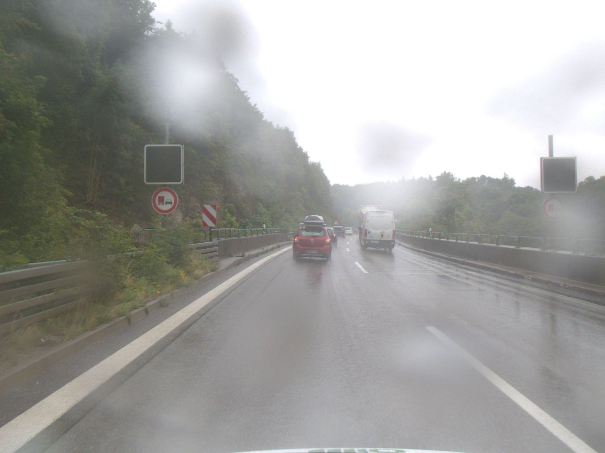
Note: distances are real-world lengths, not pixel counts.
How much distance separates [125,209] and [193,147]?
2560mm

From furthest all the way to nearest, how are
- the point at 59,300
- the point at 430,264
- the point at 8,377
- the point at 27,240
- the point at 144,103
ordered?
the point at 430,264 > the point at 144,103 > the point at 27,240 > the point at 59,300 > the point at 8,377

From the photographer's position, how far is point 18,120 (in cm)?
1365

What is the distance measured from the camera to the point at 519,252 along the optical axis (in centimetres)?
1941

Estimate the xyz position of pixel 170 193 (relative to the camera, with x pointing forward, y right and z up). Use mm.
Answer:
(17838, -3821, 929)

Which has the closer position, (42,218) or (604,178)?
(42,218)

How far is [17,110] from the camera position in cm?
1353

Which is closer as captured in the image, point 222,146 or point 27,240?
point 27,240

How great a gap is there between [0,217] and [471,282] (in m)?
13.8

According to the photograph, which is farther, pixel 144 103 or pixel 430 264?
pixel 430 264

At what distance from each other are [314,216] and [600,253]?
455 inches

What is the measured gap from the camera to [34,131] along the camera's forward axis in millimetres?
14001

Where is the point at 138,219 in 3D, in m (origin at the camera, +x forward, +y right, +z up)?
(17.67, -4.68, 0.21)

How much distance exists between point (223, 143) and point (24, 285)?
36.0ft

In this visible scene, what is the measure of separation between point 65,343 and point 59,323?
3.26ft

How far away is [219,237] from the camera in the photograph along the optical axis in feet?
58.9

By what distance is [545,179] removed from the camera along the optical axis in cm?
1897

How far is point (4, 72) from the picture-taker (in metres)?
14.1

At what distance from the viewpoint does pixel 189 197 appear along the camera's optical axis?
1790cm

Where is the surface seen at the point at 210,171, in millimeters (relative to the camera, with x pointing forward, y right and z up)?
(17890, -2692, 1515)

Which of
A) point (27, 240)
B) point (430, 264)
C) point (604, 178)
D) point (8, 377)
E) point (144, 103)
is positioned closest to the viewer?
point (8, 377)

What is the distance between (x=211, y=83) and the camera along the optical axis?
696 inches

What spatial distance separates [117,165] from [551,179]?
12.7 m
